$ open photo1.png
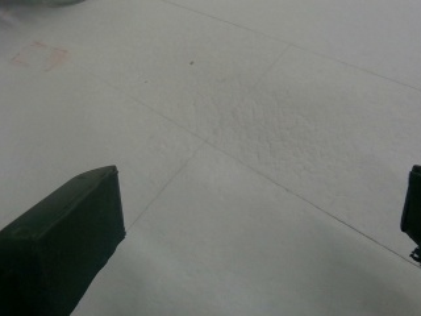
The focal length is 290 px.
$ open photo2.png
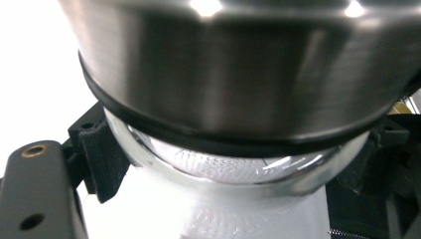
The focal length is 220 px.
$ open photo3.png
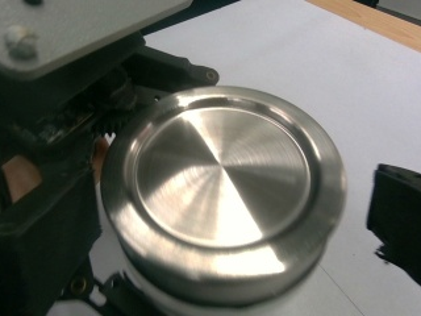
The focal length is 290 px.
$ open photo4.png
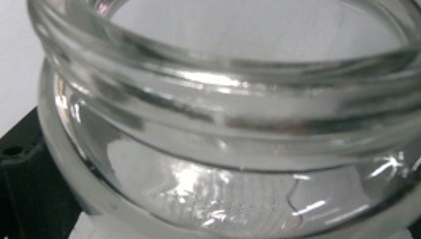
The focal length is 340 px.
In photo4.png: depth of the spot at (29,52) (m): 0.261
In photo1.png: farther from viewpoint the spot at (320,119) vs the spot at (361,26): spot at (361,26)
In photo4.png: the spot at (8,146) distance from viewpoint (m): 0.078
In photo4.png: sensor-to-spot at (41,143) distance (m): 0.080
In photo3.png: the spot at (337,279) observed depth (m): 0.207
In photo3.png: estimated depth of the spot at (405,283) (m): 0.201
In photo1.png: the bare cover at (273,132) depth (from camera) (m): 0.160
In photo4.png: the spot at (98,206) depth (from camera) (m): 0.072
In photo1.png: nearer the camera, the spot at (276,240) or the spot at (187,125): spot at (276,240)
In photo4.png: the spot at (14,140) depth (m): 0.080
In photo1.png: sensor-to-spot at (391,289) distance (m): 0.112
